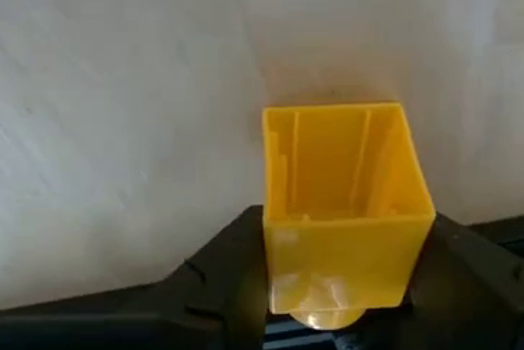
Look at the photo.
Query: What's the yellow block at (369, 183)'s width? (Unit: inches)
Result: roughly 1.3 inches
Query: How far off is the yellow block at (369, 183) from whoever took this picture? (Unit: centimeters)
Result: roughly 11.0 centimeters
